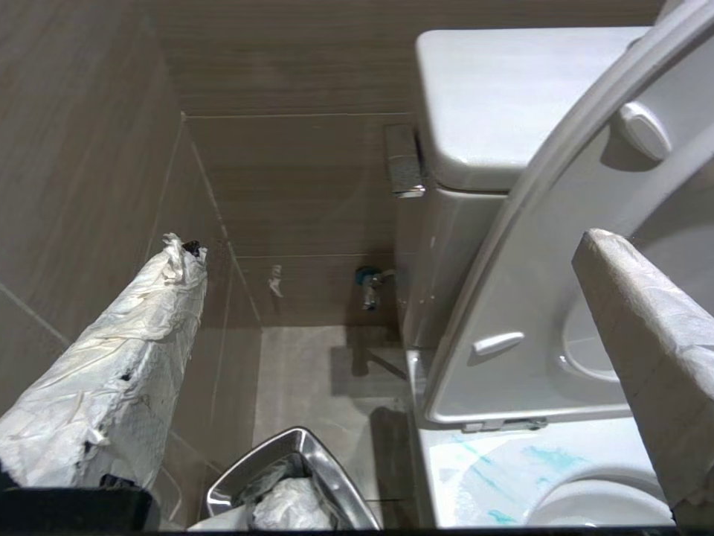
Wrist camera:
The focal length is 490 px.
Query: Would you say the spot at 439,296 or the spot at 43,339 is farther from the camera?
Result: Between the spot at 43,339 and the spot at 439,296, the one that lies farther from the camera is the spot at 439,296.
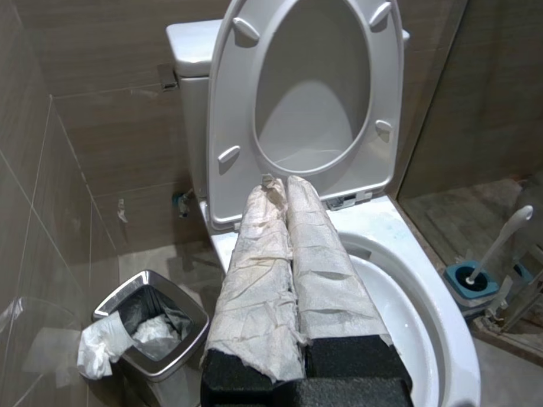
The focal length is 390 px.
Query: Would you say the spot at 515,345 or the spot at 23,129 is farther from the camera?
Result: Between the spot at 23,129 and the spot at 515,345, the one that lies farther from the camera is the spot at 515,345.
